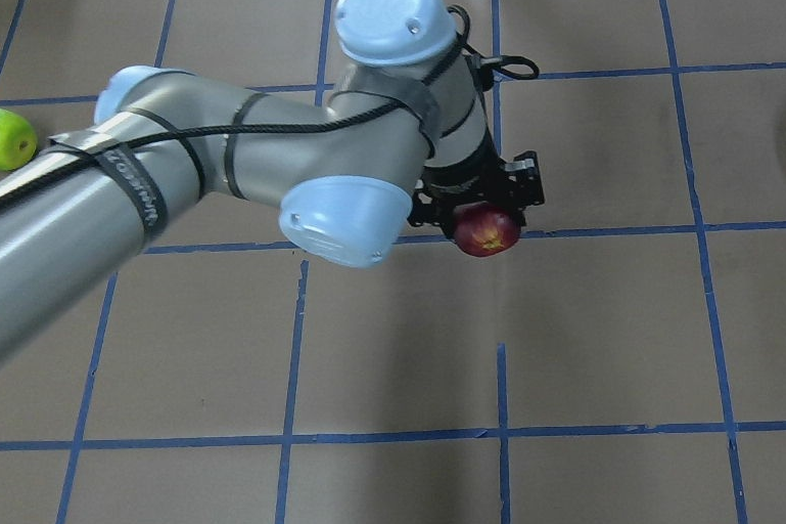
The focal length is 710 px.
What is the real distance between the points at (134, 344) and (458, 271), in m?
0.397
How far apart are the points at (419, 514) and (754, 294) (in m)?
0.454
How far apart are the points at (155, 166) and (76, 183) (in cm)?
4.9
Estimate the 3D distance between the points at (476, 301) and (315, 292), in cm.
19.7
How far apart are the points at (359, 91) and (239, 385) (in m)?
0.486
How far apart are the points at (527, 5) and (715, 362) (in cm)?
56.8
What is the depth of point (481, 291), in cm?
85.8
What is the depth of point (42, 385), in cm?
83.5
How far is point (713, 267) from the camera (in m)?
0.853
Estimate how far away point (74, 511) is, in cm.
77.5
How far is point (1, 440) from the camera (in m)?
0.811
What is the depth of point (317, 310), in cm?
86.0
